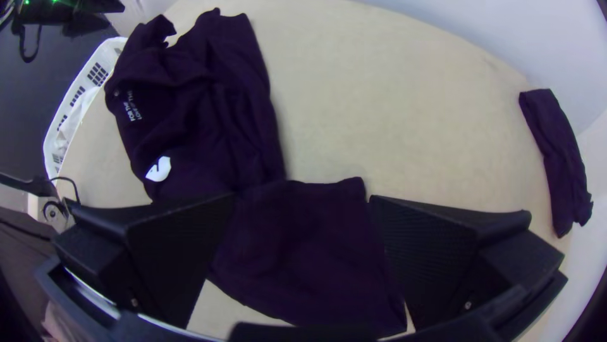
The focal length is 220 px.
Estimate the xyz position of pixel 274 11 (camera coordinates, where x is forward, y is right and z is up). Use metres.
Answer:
(0.392, -0.063, 0.282)

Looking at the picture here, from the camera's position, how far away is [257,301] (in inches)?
6.78

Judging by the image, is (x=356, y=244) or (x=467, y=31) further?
(x=467, y=31)

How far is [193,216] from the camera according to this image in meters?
0.068

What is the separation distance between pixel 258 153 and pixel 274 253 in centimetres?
11.4

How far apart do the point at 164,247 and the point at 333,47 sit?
0.349 m

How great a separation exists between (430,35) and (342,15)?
0.179 metres

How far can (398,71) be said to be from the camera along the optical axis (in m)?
0.298

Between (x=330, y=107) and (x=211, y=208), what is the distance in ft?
0.748

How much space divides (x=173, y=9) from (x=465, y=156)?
80.7 cm

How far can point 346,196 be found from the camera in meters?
0.222

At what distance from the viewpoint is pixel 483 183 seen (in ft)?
0.710

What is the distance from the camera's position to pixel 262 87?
0.944 feet

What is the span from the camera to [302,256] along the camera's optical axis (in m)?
0.194

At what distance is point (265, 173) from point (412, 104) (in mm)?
218

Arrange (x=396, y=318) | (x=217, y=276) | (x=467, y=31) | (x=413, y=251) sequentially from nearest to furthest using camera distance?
1. (x=413, y=251)
2. (x=396, y=318)
3. (x=217, y=276)
4. (x=467, y=31)

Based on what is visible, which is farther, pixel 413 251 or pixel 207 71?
pixel 207 71

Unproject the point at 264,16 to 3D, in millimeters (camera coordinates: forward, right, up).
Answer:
(386, -81, 264)

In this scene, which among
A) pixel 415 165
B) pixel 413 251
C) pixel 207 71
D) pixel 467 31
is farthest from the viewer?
pixel 467 31

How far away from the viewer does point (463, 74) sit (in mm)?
290

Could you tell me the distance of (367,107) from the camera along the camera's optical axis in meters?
0.278

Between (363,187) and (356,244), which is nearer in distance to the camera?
(356,244)

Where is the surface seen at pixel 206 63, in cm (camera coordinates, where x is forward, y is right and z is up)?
(31.1, -15.9, 13.4)
